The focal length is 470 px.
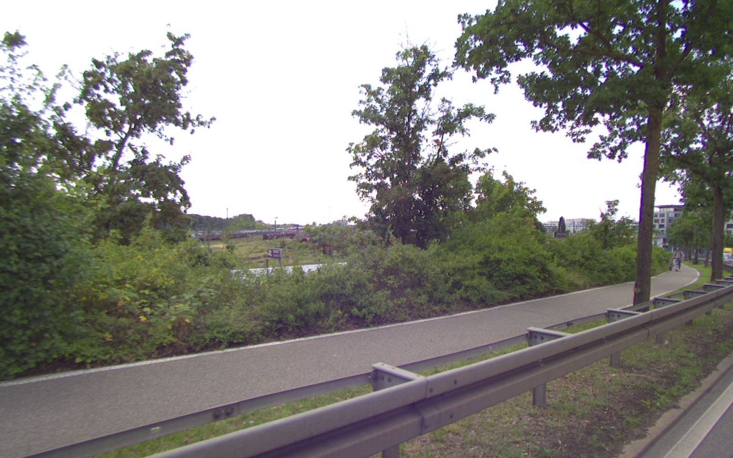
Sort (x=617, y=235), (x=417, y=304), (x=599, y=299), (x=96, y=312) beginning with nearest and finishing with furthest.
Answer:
1. (x=96, y=312)
2. (x=417, y=304)
3. (x=599, y=299)
4. (x=617, y=235)

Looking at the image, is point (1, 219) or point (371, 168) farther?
point (371, 168)

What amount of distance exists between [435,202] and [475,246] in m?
2.06

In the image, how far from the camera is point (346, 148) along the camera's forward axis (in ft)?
44.9

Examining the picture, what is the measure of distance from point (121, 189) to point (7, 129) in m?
5.39

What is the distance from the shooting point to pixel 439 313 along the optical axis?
913cm

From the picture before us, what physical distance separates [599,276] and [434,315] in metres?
10.0

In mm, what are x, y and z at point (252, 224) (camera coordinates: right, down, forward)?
(-2008, -85, 8215)

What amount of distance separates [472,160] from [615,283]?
26.3ft

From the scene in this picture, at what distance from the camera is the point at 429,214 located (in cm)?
1348

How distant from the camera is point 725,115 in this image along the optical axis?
16.9 meters

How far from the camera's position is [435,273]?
10.3 metres

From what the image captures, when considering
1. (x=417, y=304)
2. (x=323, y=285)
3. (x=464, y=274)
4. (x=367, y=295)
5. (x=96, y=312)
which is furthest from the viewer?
(x=464, y=274)

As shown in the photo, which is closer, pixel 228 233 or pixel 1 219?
pixel 1 219

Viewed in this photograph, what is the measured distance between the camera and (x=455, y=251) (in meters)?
11.9

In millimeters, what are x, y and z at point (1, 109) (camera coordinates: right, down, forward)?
(-3656, -1151, 4589)

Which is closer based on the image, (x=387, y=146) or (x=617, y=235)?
(x=387, y=146)

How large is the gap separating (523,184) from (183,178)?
11922mm

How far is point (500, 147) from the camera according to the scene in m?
13.4

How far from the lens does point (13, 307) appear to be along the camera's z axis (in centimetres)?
435

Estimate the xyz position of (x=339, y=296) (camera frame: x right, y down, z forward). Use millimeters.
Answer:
(-471, 1111, 8038)

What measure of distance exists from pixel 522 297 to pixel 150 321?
9.01 metres

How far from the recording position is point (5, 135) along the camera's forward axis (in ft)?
15.2
